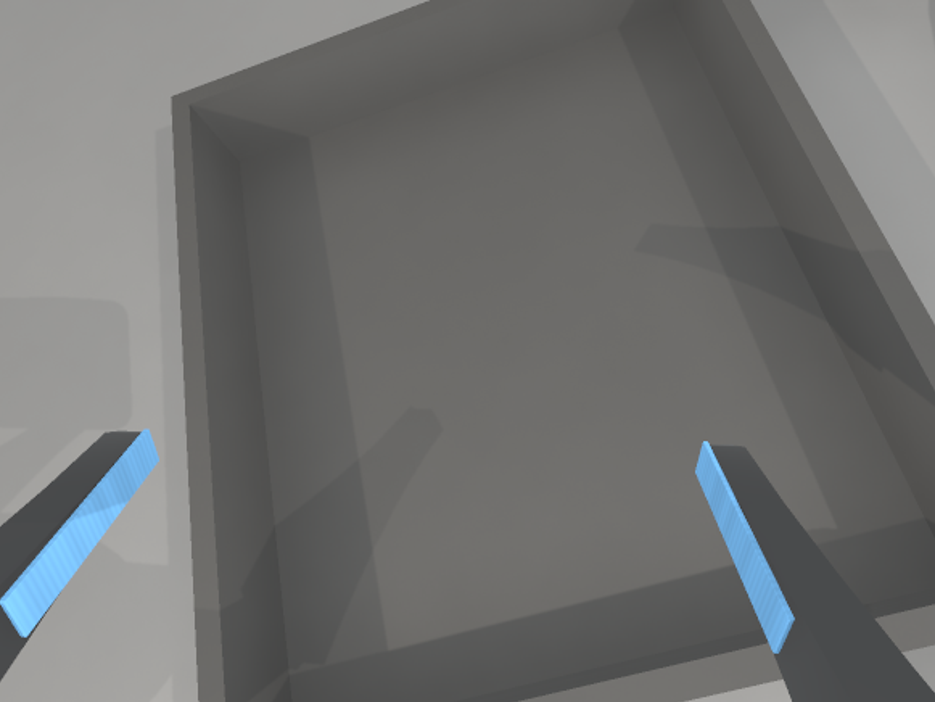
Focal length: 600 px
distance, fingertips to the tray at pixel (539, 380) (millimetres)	100
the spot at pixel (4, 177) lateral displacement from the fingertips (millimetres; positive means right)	-225
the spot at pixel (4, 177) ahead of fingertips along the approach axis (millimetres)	215
